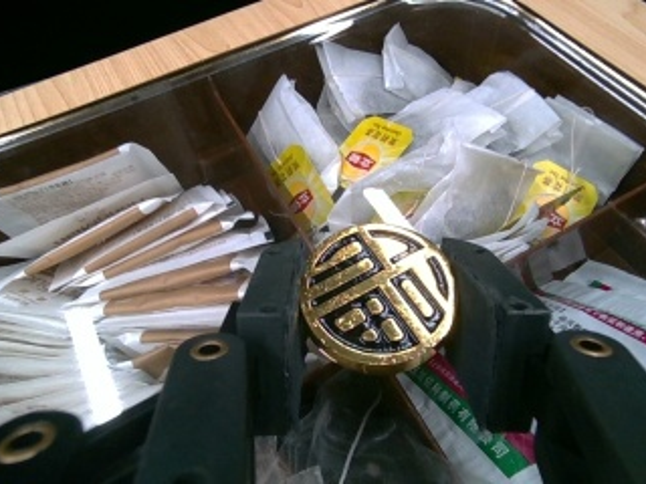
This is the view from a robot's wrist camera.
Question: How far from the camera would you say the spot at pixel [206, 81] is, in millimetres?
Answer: Somewhere near 176 millimetres.

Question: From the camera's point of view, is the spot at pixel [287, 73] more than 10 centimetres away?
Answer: Yes

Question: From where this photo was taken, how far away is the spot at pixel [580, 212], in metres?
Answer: About 0.140 metres from the camera.

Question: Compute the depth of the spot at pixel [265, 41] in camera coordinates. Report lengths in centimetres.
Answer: Roughly 18.0 centimetres.

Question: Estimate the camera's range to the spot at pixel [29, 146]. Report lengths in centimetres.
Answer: 16.0 centimetres or so.

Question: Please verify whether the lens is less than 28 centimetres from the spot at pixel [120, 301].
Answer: Yes

